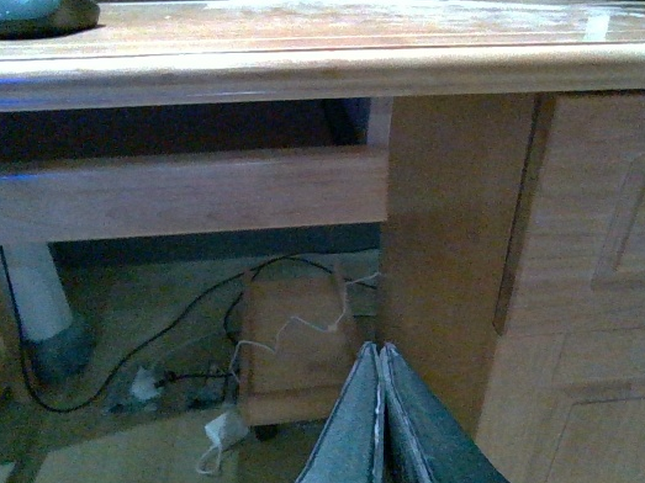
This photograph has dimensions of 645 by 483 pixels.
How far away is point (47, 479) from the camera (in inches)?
35.44

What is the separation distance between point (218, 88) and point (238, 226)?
8.8 cm

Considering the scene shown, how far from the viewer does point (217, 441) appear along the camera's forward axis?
3.167 feet

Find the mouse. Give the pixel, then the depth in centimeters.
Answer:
(33, 3), 33.5 centimeters

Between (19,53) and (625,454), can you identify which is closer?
(19,53)

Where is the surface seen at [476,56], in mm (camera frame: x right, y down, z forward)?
(89, -107, 283)

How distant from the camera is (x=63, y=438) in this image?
3.220 ft

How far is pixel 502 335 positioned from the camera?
0.409 metres

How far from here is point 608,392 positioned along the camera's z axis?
455 millimetres

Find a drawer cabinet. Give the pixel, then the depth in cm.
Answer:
(630, 297), 39.5 cm

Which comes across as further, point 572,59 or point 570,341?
point 570,341

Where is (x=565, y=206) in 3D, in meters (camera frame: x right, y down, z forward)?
(0.174, -0.025, 0.346)

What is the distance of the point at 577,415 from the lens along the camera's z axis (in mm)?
468

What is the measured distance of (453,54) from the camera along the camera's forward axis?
28.2 cm

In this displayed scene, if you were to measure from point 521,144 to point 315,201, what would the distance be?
0.154 m

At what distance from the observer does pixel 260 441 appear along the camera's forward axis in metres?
0.967

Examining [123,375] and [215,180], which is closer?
[215,180]

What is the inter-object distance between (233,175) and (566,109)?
8.44 inches

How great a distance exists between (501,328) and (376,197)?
0.176m
